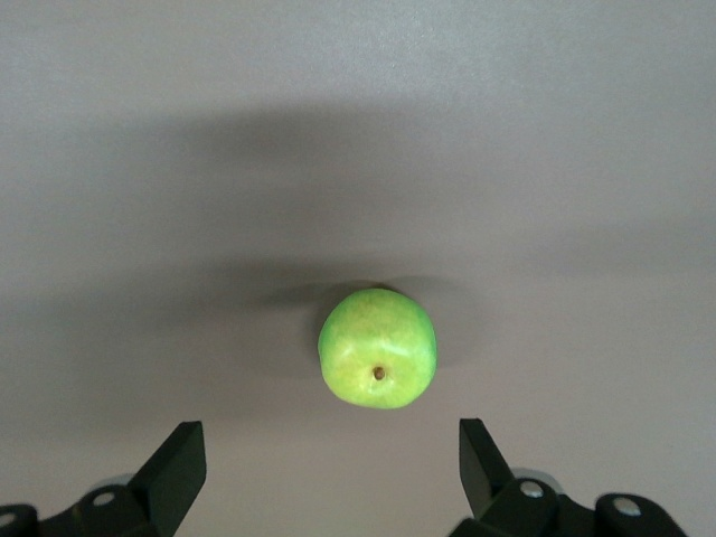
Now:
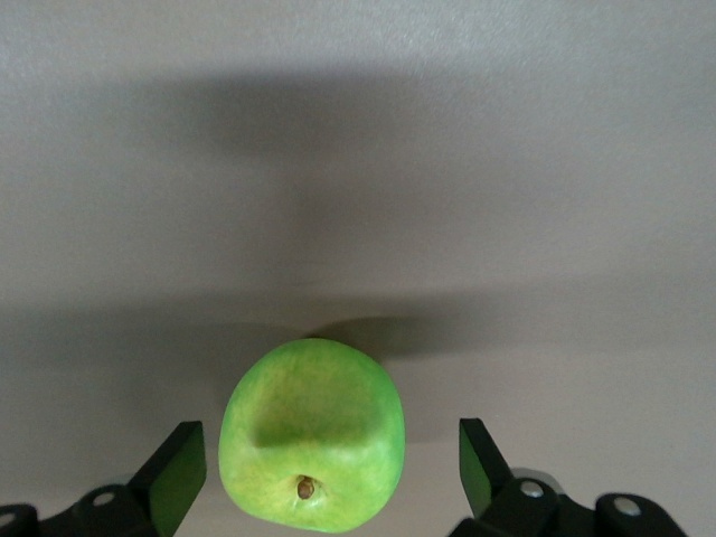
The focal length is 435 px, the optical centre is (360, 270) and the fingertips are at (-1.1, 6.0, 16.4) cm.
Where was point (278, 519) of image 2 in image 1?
[360, 399]
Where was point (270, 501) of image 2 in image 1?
[358, 383]
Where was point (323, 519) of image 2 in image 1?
[390, 395]
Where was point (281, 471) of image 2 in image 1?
[367, 359]
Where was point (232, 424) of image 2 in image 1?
[332, 335]
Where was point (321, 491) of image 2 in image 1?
[388, 377]
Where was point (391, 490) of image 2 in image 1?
[431, 374]
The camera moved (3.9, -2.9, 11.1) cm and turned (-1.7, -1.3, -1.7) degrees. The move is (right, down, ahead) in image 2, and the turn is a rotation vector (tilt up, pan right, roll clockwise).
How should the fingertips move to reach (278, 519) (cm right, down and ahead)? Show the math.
In image 1: (360, 399)
Lens distortion: small
Corrected for the turn = (360, 399) rotated by (1.7, 1.3, 1.7) degrees = (366, 385)
Disparity in y = 385 - 519 = -134 px
Pixels from centre = 385 - 270 = 115 px
Depth = (focal length · move down - pixels from centre · move ahead) / disparity = (435 · (-2.9) - 115 · 11.1) / (-134) = (-1261.5 - 1276.5) / (-134) = -2538 / (-134) = 18.9 cm
Right of the camera ≈ -3.7 cm
Down from the camera ≈ 10.9 cm
From the fingertips = (right, down, depth) - fingertips = (-3.7, 10.9, 18.9) - (-1.1, 6.0, 16.4) = (-2.6, 4.9, 2.5) cm
Is that point where the fingertips would close? no
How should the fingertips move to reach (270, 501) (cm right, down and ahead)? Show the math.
In image 1: (358, 383)
Lens distortion: small
Corrected for the turn = (358, 383) rotated by (1.7, 1.3, 1.7) degrees = (365, 369)
Disparity in y = 369 - 501 = -132 px
Pixels from centre = 369 - 270 = 99 px
Depth = (focal length · move down - pixels from centre · move ahead) / disparity = (435 · (-2.9) - 99 · 11.1) / (-132) = (-1261.5 - 1098.9) / (-132) = -2360.4 / (-132) = 17.9 cm
Right of the camera = (x - centre x) · depth / focal length = (270 - 360) · 17.9 / 435 = -3.7 cm
Down from the camera = (y - centre y) · depth / focal length = (501 - 270) · 17.9 / 435 = 9.5 cm
From the fingertips = (right, down, depth) - fingertips = (-3.7, 9.5, 17.9) - (-1.1, 6.0, 16.4) = (-2.6, 3.5, 1.5) cm
Is that point where the fingertips would close? no
